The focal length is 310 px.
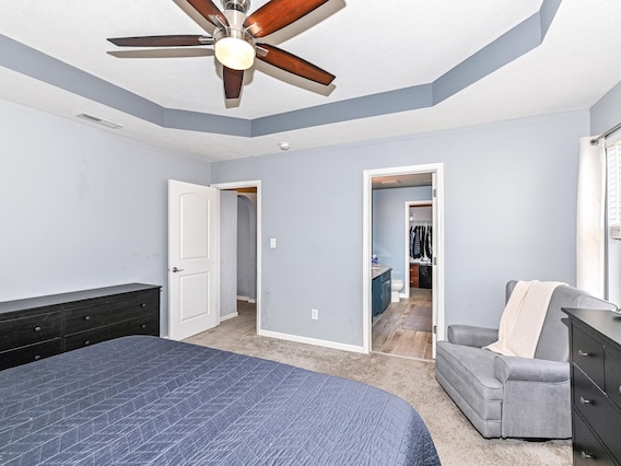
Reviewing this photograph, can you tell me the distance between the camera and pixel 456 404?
7.58 feet

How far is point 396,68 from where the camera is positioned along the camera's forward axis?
2363 millimetres

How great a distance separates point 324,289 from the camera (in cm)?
379

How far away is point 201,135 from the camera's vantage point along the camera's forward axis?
339cm

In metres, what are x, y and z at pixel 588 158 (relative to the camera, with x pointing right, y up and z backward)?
(2.14, 0.58, -2.33)

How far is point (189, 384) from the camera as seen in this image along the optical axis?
1435 millimetres

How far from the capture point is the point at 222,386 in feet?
4.65

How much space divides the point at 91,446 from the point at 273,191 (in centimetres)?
332

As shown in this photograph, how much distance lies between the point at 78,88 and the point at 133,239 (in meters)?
1.66

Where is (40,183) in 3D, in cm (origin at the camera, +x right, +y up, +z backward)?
(-237, 44, -280)

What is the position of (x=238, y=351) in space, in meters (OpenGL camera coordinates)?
(-0.81, -1.35, -3.57)

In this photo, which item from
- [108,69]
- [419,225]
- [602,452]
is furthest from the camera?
[419,225]

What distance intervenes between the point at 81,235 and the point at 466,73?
3678 mm

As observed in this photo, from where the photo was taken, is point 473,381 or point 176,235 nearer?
point 473,381

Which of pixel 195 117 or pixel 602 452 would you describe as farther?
pixel 195 117

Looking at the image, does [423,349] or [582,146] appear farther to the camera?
[423,349]

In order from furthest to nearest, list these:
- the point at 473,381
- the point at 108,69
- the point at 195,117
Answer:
the point at 195,117 → the point at 108,69 → the point at 473,381

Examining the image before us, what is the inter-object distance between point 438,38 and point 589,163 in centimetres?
153

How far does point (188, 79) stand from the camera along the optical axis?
258cm

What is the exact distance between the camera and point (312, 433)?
3.52 feet

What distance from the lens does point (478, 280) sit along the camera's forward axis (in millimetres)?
3008

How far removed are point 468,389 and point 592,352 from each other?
1.01 m

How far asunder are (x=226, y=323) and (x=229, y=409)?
3.71 metres
